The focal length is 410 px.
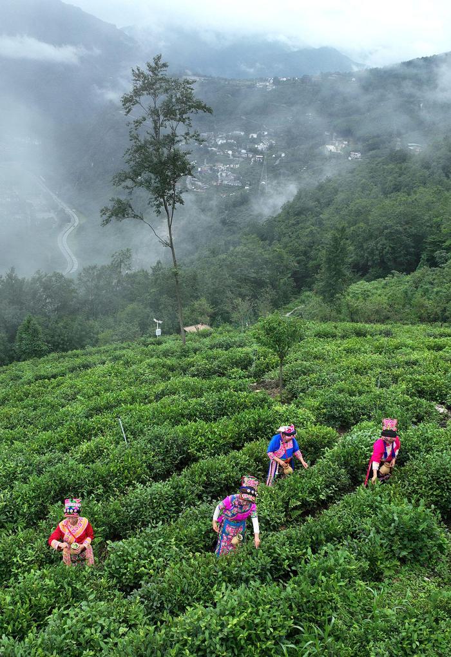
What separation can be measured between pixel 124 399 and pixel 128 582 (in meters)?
7.70

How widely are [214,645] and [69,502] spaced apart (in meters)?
2.87

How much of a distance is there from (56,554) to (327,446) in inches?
226

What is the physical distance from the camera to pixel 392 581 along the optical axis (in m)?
5.45

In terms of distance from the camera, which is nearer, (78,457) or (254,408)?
(78,457)

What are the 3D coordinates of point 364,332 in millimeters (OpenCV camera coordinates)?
(6722, 202, 19531)

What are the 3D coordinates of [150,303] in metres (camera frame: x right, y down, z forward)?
(-10.71, -3.54, 57.84)

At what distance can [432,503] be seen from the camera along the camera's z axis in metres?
6.84

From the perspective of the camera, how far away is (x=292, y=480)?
7555 mm

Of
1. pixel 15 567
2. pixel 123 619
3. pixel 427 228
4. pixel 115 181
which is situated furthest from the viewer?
pixel 427 228

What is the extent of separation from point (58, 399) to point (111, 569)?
30.1 ft

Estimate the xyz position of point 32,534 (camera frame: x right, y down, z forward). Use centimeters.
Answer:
(-321, 343, 675)

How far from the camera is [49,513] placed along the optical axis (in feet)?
24.8

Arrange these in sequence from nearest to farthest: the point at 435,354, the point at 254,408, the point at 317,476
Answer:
the point at 317,476 < the point at 254,408 < the point at 435,354

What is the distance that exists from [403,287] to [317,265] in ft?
86.3

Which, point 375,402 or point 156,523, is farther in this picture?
point 375,402

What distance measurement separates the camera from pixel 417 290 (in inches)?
1201

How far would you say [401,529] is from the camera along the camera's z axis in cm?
599

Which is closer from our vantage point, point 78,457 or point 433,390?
point 78,457

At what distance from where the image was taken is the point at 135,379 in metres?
15.7

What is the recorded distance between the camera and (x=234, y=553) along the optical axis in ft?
18.9

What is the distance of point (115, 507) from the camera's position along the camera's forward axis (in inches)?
288

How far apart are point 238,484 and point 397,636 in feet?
13.3
